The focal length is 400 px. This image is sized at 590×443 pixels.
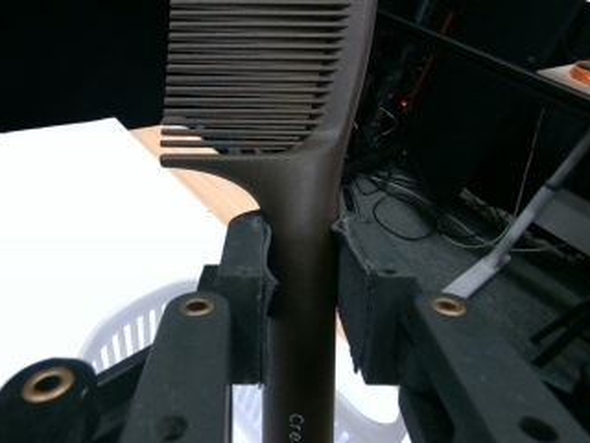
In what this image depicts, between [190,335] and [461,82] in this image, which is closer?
[190,335]

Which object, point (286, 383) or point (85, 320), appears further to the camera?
point (85, 320)

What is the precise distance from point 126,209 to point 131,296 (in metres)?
0.101

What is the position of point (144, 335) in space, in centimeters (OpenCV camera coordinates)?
(-7.2, 5.4, 18.7)

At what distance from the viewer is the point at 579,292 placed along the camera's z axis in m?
1.581

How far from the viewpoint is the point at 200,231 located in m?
0.360

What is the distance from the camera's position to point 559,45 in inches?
47.44

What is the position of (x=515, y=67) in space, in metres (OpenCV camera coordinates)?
(0.429, -0.301, 0.810)

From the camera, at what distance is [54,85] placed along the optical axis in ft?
2.307

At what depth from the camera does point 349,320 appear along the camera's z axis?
3.30 inches

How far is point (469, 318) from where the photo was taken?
6.7 cm

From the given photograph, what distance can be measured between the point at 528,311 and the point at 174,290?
59.81 inches

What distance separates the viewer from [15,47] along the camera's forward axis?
0.629m

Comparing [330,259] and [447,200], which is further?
[447,200]

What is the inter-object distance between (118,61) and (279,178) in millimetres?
837

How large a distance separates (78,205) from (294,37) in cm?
32.6

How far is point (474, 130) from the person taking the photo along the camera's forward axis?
1407 mm
